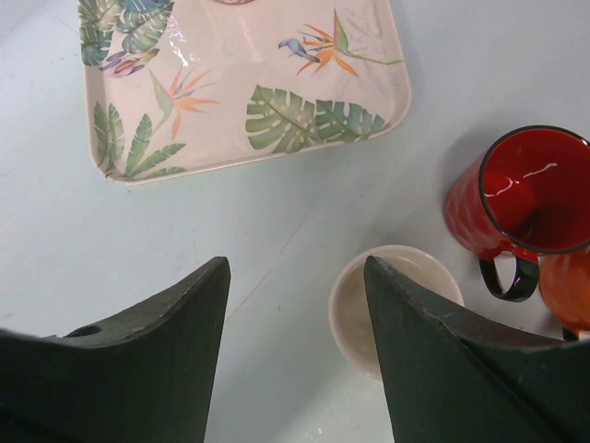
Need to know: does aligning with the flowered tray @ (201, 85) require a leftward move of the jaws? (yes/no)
yes
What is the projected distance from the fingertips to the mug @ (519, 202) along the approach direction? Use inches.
about 5.1 inches
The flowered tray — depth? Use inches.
about 14.0 inches
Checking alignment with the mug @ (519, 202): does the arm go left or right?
right
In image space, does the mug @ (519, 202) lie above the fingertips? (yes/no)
yes
